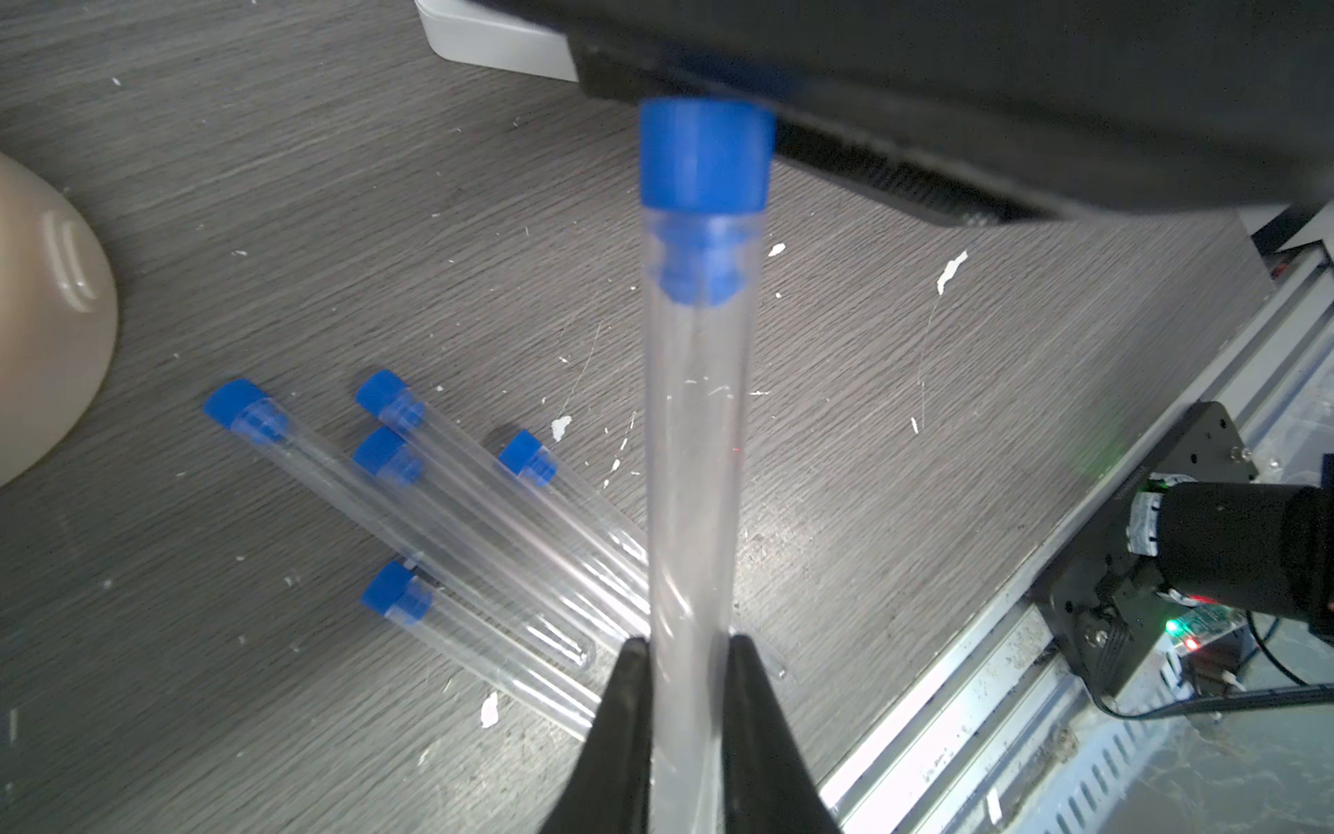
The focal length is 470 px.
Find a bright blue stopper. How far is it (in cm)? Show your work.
Location: (391, 589)
Edges: (375, 577), (421, 617)
Apparent span = √((421 − 375)² + (617 − 577)²) = 61 px
Actual span ≈ 2.2 cm
Depth = focal length × actual span / apparent span = 470 × 2.2 / 61 = 17.0 cm
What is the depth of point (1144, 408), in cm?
30.9
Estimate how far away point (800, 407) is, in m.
0.234
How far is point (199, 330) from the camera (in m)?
0.166
